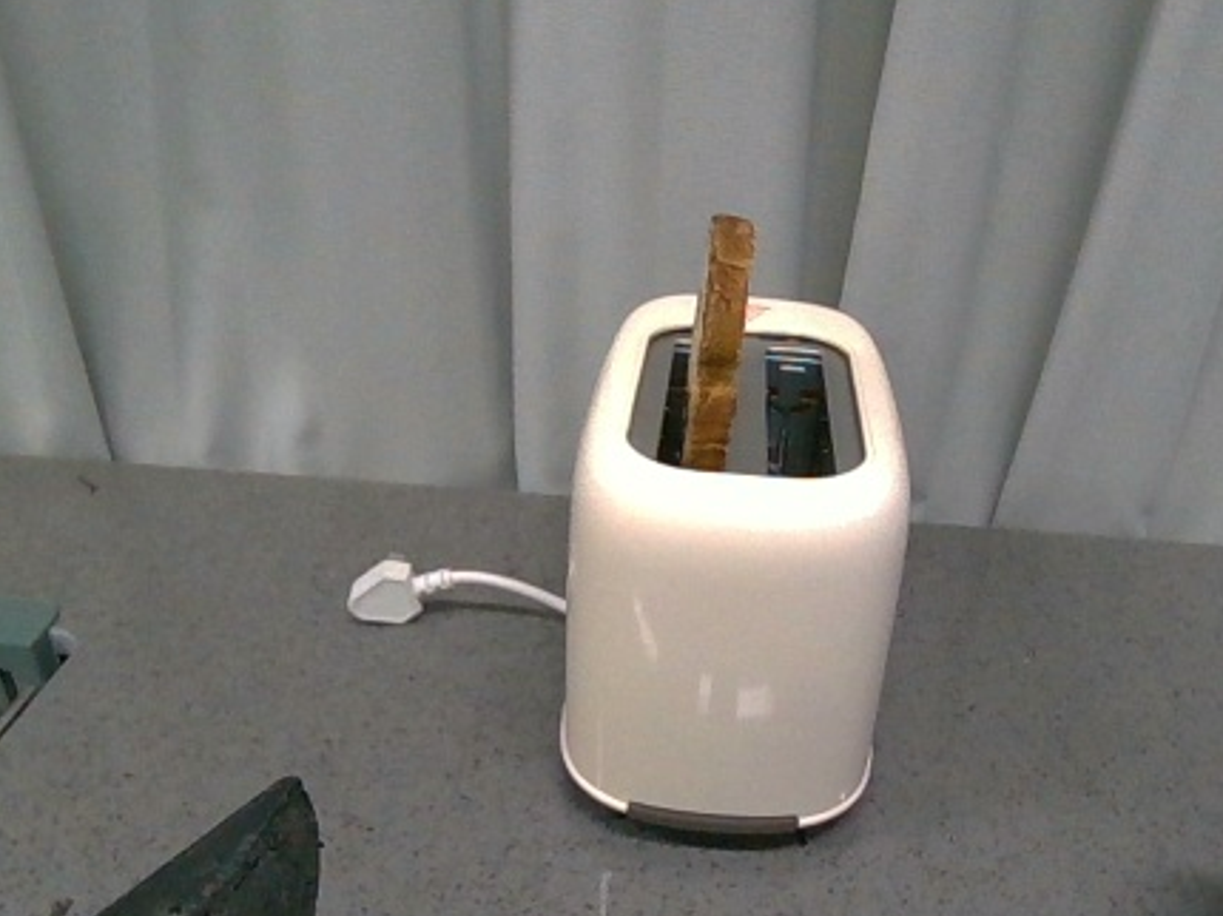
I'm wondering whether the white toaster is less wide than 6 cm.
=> No
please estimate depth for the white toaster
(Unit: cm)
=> 41.8 cm
